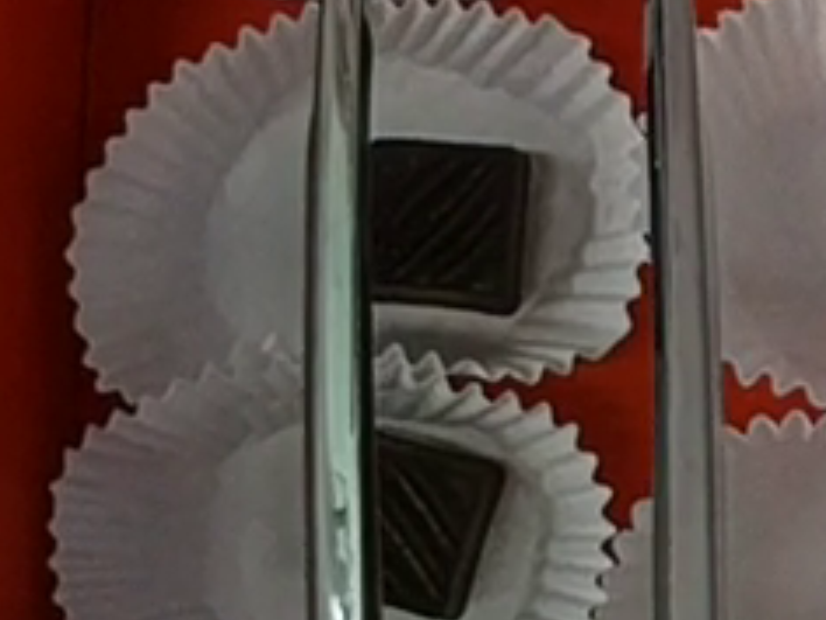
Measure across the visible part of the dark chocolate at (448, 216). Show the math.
Actual span ≈ 2.4 cm
Opposite edges: (442, 307), (453, 146)
Apparent span = √((453 - 442)² + (307 - 146)²) = 161 px
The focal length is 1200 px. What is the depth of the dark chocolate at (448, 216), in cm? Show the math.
Depth = focal length × actual span / apparent span = 1200 × 2.4 / 161 = 17.9 cm
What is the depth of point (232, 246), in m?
0.187
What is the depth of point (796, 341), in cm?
17.9
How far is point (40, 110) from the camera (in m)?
0.166
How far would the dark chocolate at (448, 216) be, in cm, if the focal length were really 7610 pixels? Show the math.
Depth = focal length × actual span / apparent span = 7610 × 2.4 / 161 = 113.4 cm
